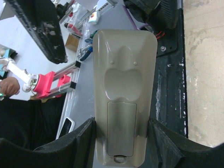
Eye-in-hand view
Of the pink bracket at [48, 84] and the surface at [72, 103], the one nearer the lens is the surface at [72, 103].
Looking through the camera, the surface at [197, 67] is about 31 cm away.
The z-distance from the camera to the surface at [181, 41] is 35 cm.
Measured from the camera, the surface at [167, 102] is 33 cm away.
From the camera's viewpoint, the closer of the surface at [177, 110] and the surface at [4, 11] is the surface at [177, 110].
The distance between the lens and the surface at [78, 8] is 121 cm.
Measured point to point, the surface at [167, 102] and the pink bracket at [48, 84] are 74 cm apart.
